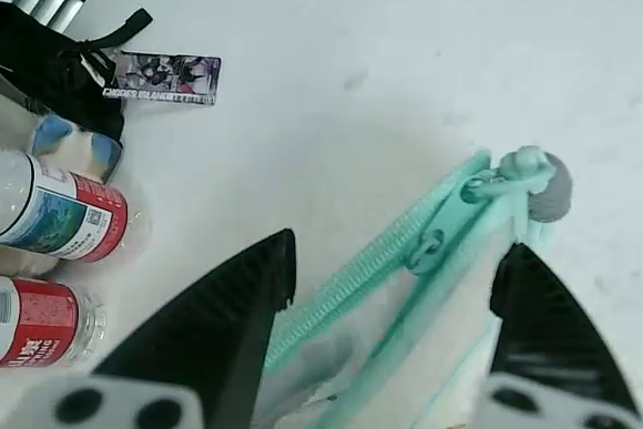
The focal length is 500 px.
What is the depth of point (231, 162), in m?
0.445
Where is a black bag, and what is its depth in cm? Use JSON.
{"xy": [39, 63], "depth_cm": 43.6}
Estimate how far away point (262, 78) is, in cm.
46.8
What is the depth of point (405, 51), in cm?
42.6
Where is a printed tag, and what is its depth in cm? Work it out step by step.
Pixel: (165, 77)
Edges: (114, 73), (218, 81)
Span in the image = sqrt((218 - 114)**2 + (81 - 73)**2) = 104 px
Physical span ~ 10.4 cm
Distance = focal length * physical span / span in the image = 500 * 10.4 / 104 = 50.0 cm
